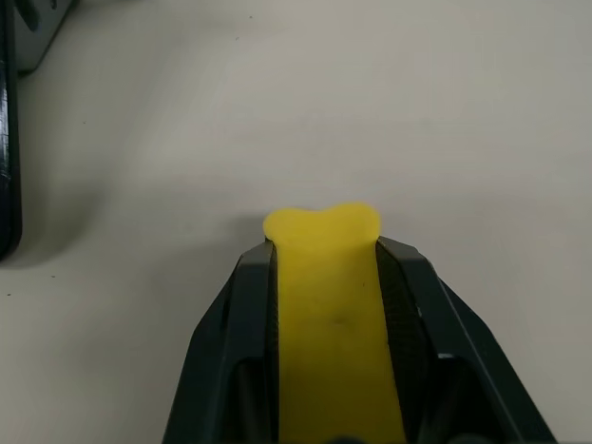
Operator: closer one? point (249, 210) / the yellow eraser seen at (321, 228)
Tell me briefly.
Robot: Closer: the yellow eraser seen at (321, 228)
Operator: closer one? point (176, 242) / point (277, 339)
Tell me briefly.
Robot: Closer: point (277, 339)
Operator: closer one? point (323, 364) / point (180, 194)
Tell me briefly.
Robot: Closer: point (323, 364)
